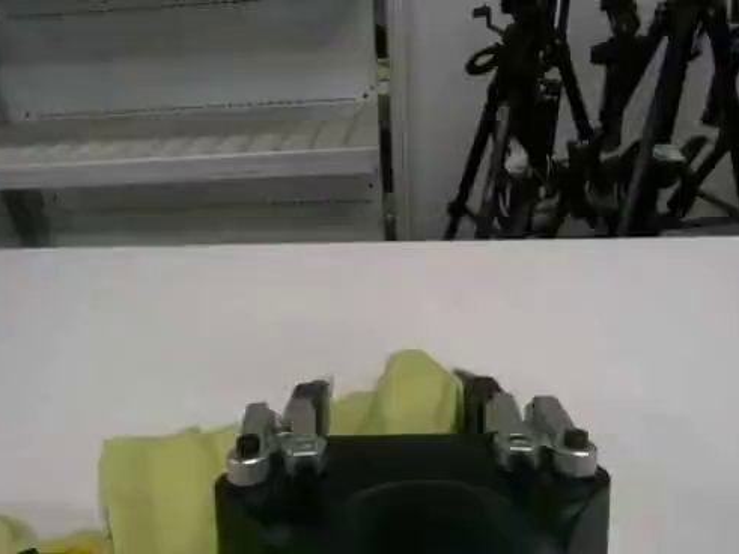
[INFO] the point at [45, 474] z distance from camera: 19.8 centimeters
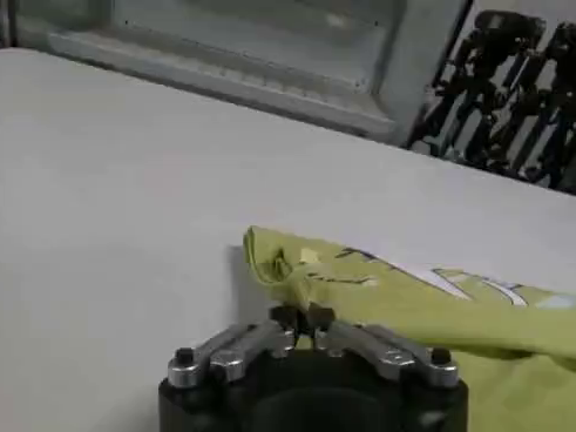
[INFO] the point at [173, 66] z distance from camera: 96.2 centimeters
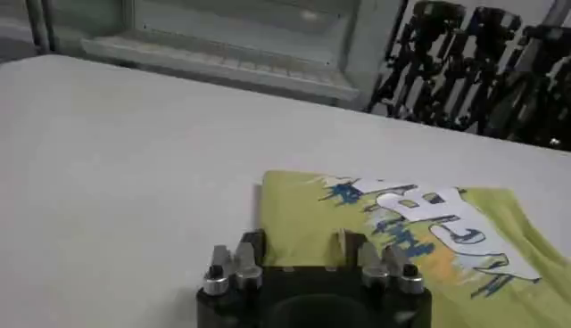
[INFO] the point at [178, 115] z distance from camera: 40.4 centimeters
